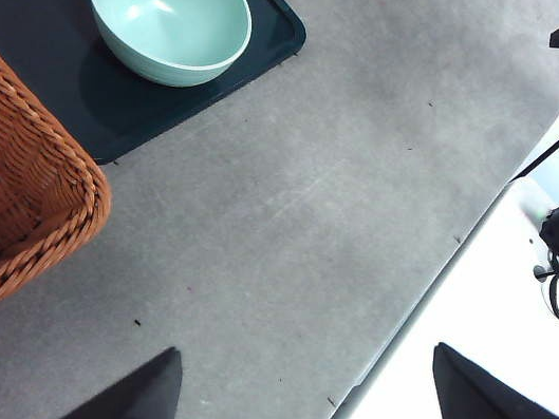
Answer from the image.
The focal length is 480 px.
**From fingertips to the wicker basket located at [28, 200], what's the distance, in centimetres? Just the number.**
27.6

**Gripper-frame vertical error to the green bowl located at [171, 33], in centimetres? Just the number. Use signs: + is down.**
-9.6

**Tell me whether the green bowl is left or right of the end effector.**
left

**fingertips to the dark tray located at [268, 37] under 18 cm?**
no

